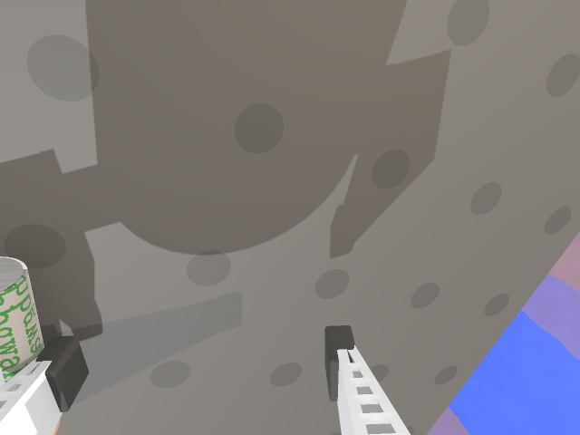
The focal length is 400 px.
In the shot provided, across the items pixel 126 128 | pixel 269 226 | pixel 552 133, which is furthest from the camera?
pixel 552 133

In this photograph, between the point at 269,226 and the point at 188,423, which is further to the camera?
the point at 188,423

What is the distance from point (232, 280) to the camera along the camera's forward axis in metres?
0.144

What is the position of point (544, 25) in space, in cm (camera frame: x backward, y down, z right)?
(-13.3, -6.3, 8.4)

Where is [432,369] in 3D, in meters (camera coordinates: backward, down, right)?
(-0.219, 0.083, 0.078)

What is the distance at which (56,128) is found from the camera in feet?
0.333

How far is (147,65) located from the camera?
101mm

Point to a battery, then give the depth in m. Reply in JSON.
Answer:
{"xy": [17, 321], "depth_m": 0.108}

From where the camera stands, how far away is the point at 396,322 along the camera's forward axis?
187mm

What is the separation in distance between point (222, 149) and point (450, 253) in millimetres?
112

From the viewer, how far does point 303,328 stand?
0.169 meters

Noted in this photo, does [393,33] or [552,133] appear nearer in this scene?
[393,33]

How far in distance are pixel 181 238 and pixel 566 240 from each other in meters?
0.186

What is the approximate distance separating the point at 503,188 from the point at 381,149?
0.065 metres

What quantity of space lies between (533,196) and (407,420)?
5.85 inches

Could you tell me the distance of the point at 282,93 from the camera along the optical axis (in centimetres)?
11.6

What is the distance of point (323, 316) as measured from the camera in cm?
16.9

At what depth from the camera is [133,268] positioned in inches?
5.07
